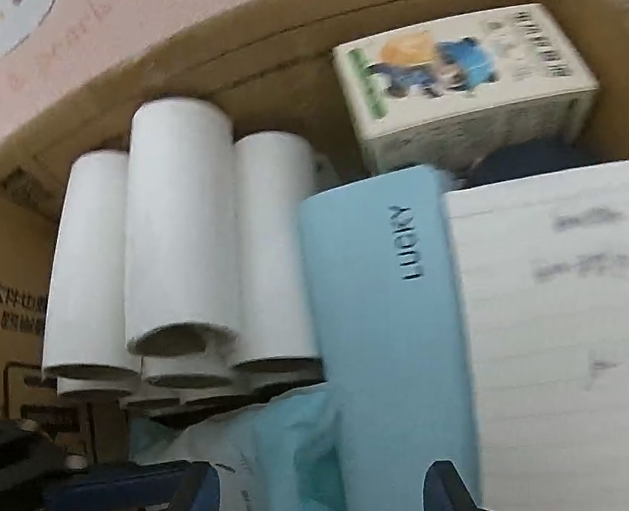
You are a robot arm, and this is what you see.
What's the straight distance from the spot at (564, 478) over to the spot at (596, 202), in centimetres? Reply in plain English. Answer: The distance separating the spot at (564, 478) and the spot at (596, 202) is roughly 8.4 cm.
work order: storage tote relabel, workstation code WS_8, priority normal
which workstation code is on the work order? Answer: it's WS_8
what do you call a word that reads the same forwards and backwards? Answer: it's called a palindrome.
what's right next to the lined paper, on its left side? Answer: a light blue case with a word printed on it is next to the lined paper.
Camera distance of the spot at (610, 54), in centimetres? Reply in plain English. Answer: The estimated depth of the spot at (610, 54) from the camera is 12.5 cm.
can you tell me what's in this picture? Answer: it's a cardboard box holding some white tubes, a light blue case, a sheet of lined paper, a small printed box and a crumpled pale-blue bag, with dark gripper fingers at the bottom edge.
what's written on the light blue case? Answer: it says "lucky" in dark letters.
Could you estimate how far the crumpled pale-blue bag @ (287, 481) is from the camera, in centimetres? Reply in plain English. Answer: The distance from the camera to the crumpled pale-blue bag @ (287, 481) is 15.8 cm.
